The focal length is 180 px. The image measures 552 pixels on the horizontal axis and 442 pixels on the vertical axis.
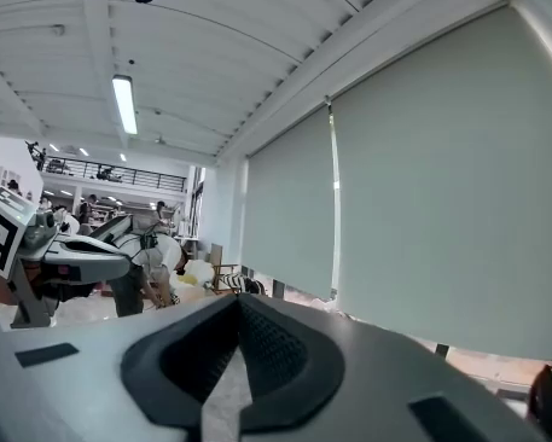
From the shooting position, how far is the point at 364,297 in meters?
1.309

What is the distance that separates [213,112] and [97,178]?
4002mm

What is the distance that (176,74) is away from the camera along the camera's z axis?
149.8 centimetres

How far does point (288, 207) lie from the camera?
216.5 cm

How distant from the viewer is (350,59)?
1.224 meters

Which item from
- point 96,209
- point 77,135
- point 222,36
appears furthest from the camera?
point 96,209

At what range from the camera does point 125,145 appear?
104.63 inches

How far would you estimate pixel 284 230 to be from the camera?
2176mm

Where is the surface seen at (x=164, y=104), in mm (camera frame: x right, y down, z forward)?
(-1578, -1715, 2004)

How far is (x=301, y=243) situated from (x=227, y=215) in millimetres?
1748

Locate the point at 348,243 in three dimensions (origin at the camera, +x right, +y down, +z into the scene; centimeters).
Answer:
(59.0, 18.5, 147.7)

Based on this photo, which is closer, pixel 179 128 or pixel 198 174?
pixel 179 128

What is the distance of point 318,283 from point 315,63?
207.7 cm

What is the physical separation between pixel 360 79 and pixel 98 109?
371.1 cm

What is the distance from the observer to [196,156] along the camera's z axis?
372.6 cm

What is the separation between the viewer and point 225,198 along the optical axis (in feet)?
11.136

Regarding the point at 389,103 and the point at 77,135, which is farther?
the point at 77,135

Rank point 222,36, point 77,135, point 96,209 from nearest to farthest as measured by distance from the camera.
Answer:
1. point 222,36
2. point 77,135
3. point 96,209

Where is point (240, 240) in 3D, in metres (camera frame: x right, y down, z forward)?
(-0.602, 0.354, 3.122)

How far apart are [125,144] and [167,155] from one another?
938 millimetres

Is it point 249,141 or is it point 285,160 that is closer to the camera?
point 285,160

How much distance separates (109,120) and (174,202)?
2760mm

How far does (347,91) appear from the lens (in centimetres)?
148.6
